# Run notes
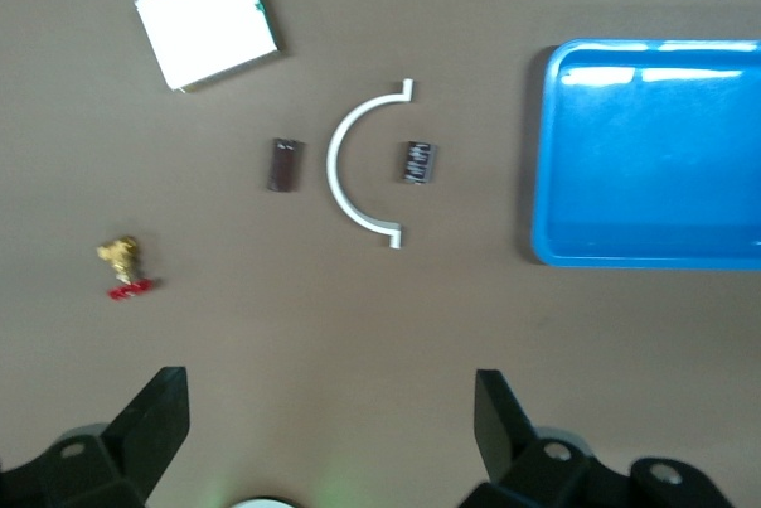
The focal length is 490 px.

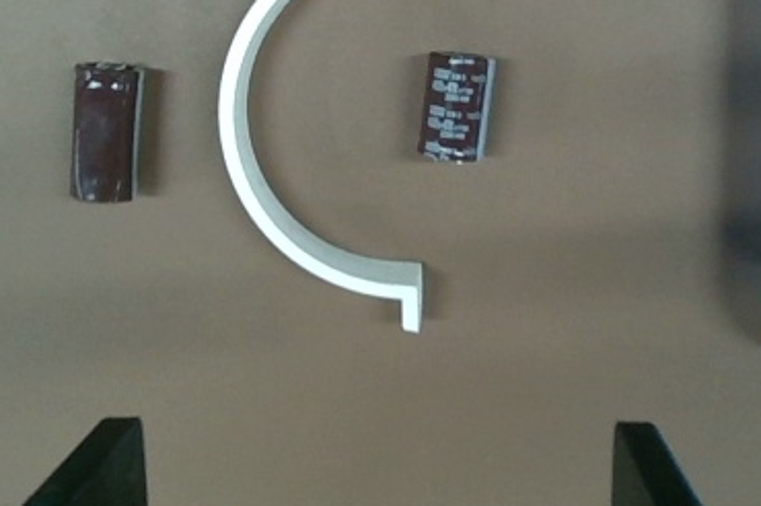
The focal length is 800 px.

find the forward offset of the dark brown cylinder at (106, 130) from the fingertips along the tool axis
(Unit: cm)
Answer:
Around 19.9 cm forward.
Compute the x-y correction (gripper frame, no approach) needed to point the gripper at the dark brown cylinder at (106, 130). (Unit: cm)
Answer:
Slide 13.5 cm left and 6.0 cm up.
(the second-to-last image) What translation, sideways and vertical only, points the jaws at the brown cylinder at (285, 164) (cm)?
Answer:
About 8.1 cm left and 8.0 cm up.
